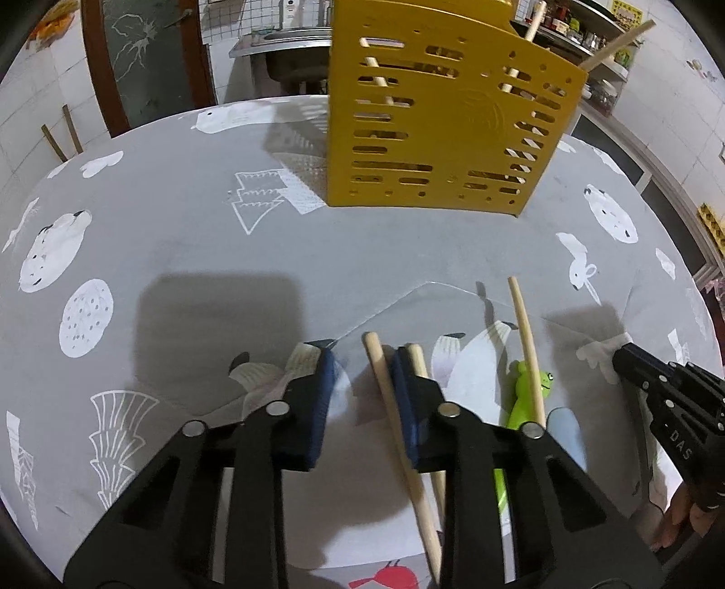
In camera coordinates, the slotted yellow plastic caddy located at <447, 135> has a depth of 13.6 centimeters.
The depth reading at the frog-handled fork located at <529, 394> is 11.0 centimeters.
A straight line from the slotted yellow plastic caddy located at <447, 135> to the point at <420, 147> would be 1.8 centimeters long.
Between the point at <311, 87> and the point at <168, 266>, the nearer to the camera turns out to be the point at <168, 266>.
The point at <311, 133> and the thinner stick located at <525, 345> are 22.8 centimeters apart.
